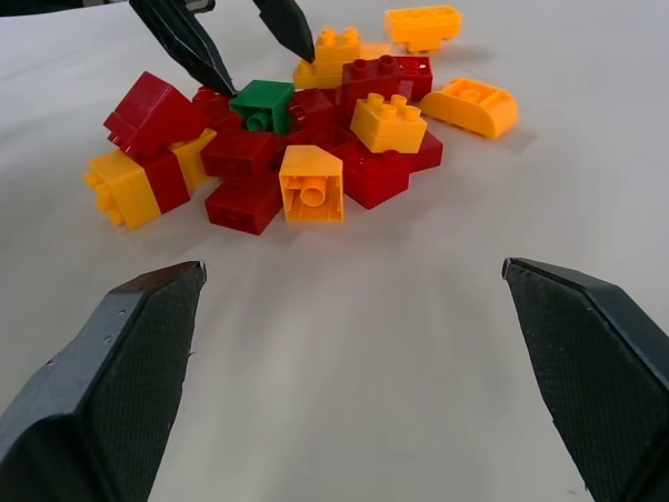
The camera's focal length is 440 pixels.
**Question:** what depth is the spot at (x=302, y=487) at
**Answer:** 13.3 cm, roughly.

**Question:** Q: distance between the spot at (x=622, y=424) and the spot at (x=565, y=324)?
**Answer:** Roughly 1.9 cm in a straight line.

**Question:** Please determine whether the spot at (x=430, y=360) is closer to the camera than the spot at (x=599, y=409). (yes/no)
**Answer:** no

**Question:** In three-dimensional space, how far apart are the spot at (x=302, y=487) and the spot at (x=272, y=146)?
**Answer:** Approximately 16.4 cm.

